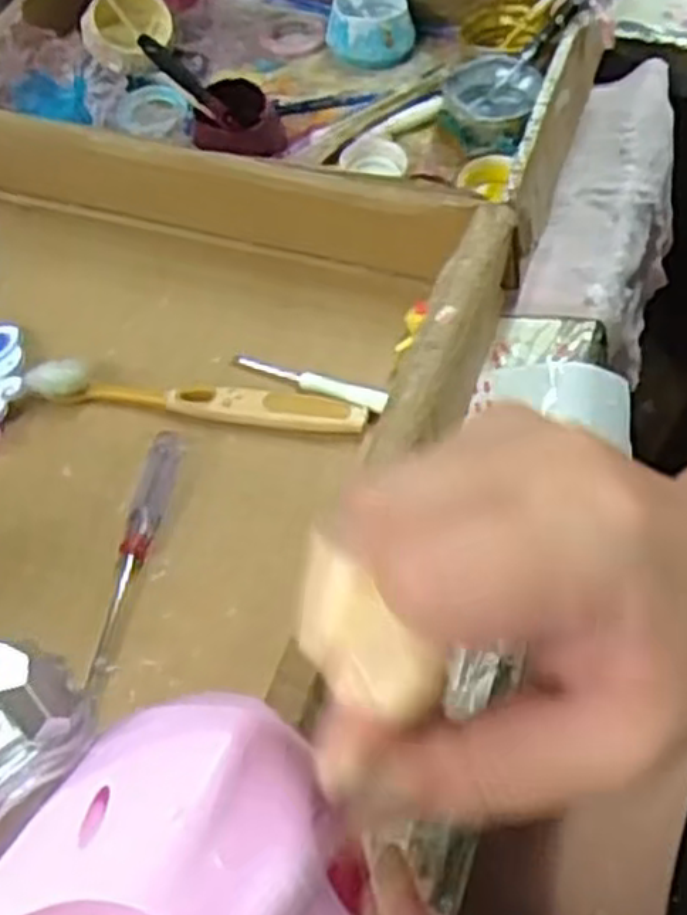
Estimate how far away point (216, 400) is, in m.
0.398
